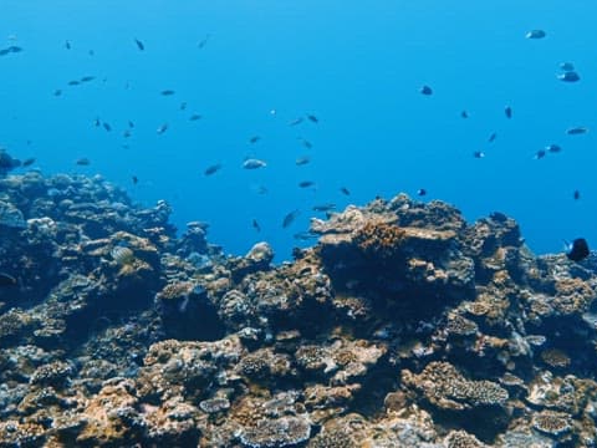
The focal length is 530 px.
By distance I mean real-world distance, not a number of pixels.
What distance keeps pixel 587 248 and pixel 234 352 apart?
655 centimetres

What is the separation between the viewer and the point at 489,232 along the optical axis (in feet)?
47.9

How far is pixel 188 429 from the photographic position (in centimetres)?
799

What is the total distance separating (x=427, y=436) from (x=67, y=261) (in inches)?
501

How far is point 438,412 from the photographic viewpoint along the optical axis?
965cm

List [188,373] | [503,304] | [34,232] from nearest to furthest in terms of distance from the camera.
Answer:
[188,373] → [503,304] → [34,232]

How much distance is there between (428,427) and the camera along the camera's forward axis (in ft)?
29.1

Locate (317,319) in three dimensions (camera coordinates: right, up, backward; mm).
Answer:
(406, -2002, -11150)

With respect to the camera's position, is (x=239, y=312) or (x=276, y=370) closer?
(x=276, y=370)

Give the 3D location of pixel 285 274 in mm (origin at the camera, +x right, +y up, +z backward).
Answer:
(-299, -1157, -12163)

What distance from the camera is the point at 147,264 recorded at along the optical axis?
15.3 meters

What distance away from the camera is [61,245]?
59.1 ft

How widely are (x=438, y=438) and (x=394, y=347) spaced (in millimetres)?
2114

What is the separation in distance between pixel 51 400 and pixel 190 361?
243cm

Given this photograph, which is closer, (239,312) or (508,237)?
(239,312)

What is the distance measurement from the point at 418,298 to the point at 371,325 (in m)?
1.21

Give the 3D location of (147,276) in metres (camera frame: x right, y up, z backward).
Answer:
(-4.29, -1.50, -15.04)

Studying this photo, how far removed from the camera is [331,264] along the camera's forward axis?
12.4 meters

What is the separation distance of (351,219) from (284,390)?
5.09 metres

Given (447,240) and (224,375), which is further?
(447,240)

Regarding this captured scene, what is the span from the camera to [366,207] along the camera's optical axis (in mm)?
16213

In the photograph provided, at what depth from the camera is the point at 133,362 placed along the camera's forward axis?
1256 centimetres

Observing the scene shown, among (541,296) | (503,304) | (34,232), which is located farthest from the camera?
(34,232)
